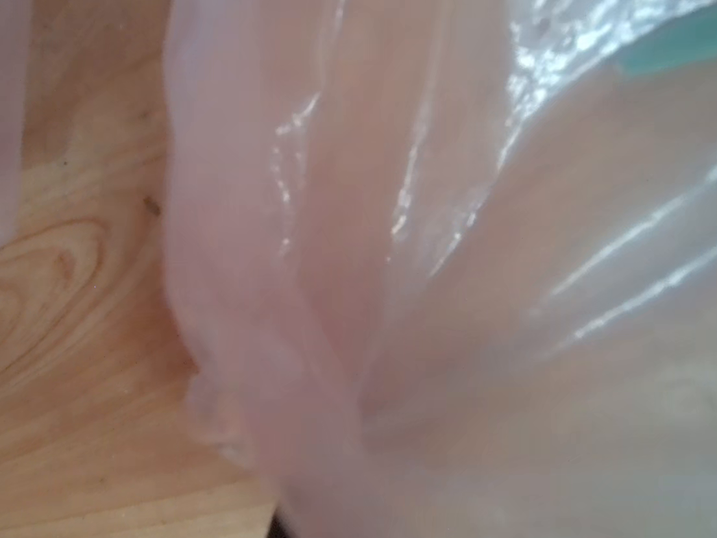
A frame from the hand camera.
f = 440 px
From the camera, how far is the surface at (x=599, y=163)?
7.7 cm
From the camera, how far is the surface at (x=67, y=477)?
13.8 cm
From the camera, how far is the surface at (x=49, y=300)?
12.0 cm
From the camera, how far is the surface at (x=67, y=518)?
14.4 cm
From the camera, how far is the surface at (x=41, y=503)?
14.6 cm
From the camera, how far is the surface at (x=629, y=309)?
8.4 cm
